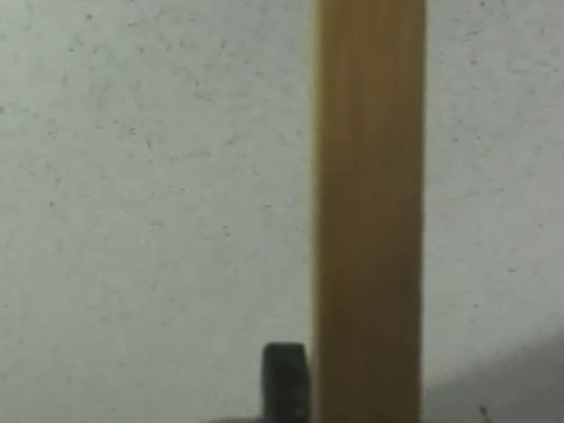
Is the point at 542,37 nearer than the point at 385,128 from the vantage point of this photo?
No

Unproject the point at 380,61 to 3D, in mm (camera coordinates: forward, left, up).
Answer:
(117, -11, 18)

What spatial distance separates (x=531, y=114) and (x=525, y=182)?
39 millimetres

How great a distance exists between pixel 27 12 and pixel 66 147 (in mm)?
66

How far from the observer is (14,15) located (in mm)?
324

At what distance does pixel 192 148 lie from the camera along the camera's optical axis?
1.249 feet

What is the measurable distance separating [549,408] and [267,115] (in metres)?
0.259

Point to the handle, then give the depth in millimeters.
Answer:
(371, 145), 119 millimeters

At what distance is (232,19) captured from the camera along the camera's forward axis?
0.337 metres

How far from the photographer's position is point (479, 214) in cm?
42.9

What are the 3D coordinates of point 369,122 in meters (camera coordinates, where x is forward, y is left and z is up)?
(0.119, -0.010, 0.011)

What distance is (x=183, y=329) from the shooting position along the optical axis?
0.472 m

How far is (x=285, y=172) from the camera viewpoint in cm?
39.8

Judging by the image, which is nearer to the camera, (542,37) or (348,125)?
(348,125)

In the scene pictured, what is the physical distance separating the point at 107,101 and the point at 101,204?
0.059m

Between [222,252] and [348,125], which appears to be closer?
[348,125]

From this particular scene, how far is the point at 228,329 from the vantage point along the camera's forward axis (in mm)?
476

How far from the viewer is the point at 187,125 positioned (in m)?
0.372
